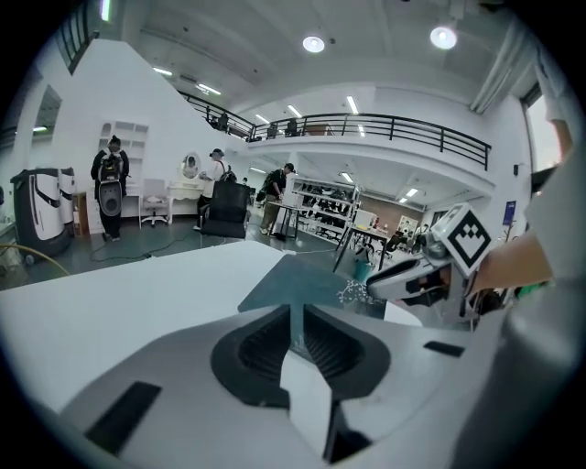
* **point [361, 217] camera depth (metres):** 2.04
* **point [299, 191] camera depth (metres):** 4.22
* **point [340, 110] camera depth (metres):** 4.48
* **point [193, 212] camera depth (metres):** 2.91
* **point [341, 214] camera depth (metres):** 3.80
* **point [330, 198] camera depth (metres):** 3.51
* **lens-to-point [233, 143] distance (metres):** 4.29
